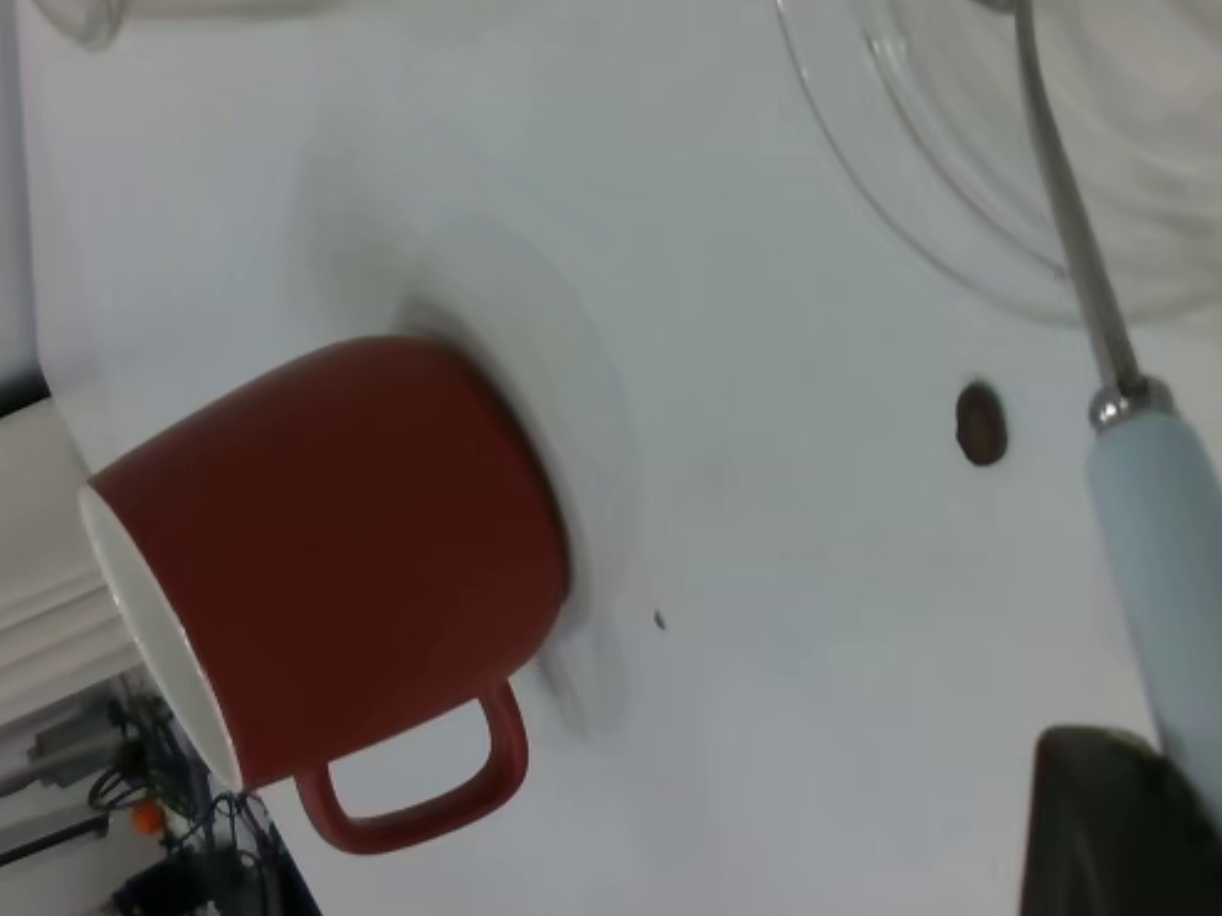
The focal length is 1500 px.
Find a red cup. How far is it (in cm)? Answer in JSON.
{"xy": [364, 559], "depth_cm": 32.2}
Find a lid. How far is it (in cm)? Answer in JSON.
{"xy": [865, 174], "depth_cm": 21.0}
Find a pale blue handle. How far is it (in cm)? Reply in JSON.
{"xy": [1215, 645], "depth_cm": 11.0}
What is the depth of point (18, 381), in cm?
101.7
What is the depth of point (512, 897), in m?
0.530
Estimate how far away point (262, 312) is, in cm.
47.7
